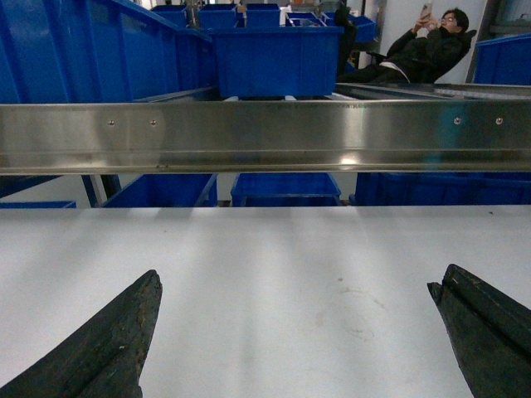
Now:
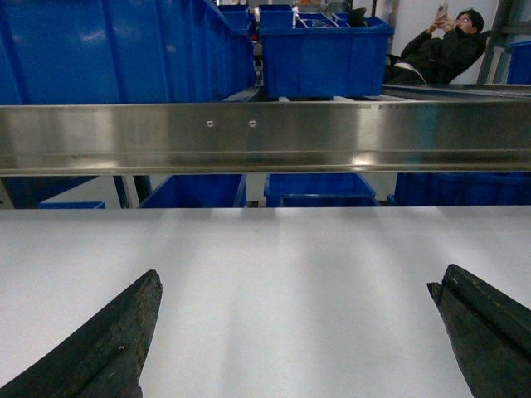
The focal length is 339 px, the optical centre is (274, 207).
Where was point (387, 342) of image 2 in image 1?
[251, 341]
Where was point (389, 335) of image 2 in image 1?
[256, 333]
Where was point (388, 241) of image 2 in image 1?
[294, 240]
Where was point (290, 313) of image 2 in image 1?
[167, 310]
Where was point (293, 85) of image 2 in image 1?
[244, 85]
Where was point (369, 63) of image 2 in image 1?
[320, 62]
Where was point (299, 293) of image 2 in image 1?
[184, 291]
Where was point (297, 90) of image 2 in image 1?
[248, 90]
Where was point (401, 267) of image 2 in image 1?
[297, 266]
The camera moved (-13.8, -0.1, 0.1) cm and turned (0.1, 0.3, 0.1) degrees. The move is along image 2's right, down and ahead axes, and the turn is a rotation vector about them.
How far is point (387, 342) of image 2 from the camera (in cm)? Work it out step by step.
Match in image 1: (251, 341)
Lens distortion: small
With the camera's turn undone = (251, 341) rotated by (-0.1, -0.3, -0.1) degrees = (249, 342)
Shift in x = 249 - 387 = -138 px
Pixels from centre = 249 - 274 = -25 px
Depth = (focal length · move right - pixels from centre · move ahead) / shift = (339 · (-13.8) - (-25) · 0.1) / (-138) = (-4678.2 - (-2.5)) / (-138) = -4675.7 / (-138) = 33.9 cm
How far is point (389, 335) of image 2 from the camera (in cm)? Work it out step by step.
Match in image 1: (256, 333)
Lens distortion: small
With the camera's turn undone = (256, 333) rotated by (-0.1, -0.3, -0.1) degrees = (254, 334)
Shift in x = 254 - 389 = -135 px
Pixels from centre = 254 - 274 = -20 px
Depth = (focal length · move right - pixels from centre · move ahead) / shift = (339 · (-13.8) - (-20) · 0.1) / (-135) = (-4678.2 - (-2)) / (-135) = -4676.2 / (-135) = 34.6 cm
